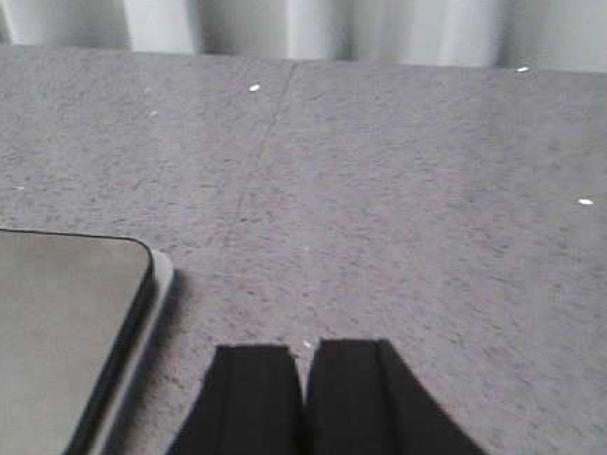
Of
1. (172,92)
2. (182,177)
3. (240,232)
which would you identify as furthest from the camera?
(172,92)

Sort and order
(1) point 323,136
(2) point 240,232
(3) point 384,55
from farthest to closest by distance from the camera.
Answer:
(3) point 384,55 > (1) point 323,136 > (2) point 240,232

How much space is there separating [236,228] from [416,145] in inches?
5.99

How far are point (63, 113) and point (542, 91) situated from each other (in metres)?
0.383

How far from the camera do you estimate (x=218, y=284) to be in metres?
0.401

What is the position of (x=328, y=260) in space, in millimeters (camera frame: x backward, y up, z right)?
(-414, -20, 15)

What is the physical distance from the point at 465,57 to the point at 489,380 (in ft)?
1.061

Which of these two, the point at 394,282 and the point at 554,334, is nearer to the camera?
the point at 554,334

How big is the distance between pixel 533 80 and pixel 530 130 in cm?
7.6

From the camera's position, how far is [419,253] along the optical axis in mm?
416

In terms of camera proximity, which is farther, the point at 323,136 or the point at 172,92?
the point at 172,92

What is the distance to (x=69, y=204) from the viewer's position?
1.510 feet

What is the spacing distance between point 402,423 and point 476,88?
50.8cm

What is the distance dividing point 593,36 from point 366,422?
565 millimetres

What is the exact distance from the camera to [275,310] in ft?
1.266

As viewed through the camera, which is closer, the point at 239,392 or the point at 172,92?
the point at 239,392

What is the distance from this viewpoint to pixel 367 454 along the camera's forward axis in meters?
0.084

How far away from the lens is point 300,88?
56.6 centimetres

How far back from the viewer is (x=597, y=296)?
38.8cm

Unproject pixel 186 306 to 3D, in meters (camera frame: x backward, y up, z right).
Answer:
(-0.388, -0.045, -0.066)

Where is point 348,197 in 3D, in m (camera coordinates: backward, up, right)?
(-0.459, 0.020, 0.030)

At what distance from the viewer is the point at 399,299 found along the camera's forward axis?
390 mm

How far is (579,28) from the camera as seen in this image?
57.1 centimetres
